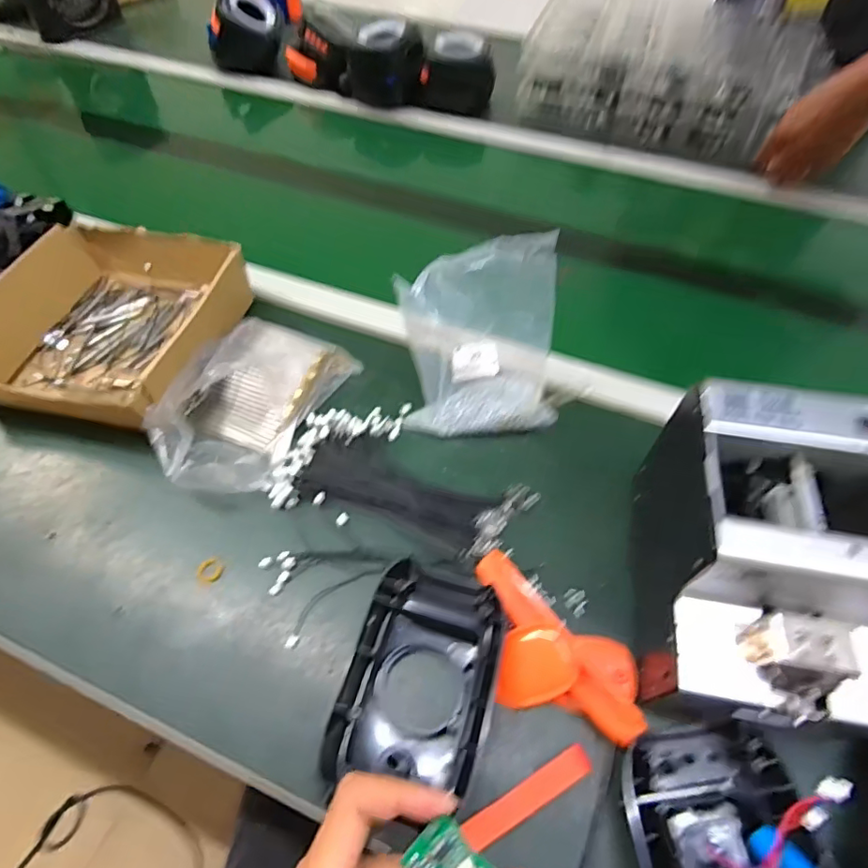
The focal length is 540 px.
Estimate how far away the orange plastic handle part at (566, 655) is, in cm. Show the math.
Edges: (475, 576), (635, 700)
Real size: about 14.3 cm
Apparent size = sqrt((635 - 475)^2 + (700 - 576)^2) = 202 px
Distance = focal length * real size / apparent size = 540 * 14.3 / 202 = 38.2 cm
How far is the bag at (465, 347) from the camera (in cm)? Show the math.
Edges: (497, 237), (496, 434)
Real size: about 17.1 cm
Apparent size = sqrt((497 - 496)^2 + (434 - 237)^2) = 197 px
Distance = focal length * real size / apparent size = 540 * 17.1 / 197 = 46.9 cm
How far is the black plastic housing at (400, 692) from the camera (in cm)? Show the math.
Edges: (411, 559), (331, 785)
Real size: about 16.4 cm
Apparent size = sqrt((411 - 331)^2 + (785 - 559)^2) = 240 px
Distance = focal length * real size / apparent size = 540 * 16.4 / 240 = 36.9 cm
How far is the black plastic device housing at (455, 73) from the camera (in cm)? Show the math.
Edges: (456, 29), (456, 115)
Real size: about 14.0 cm
Apparent size = 115 - 29 = 86 px
Distance = focal length * real size / apparent size = 540 * 14.0 / 86 = 87.9 cm
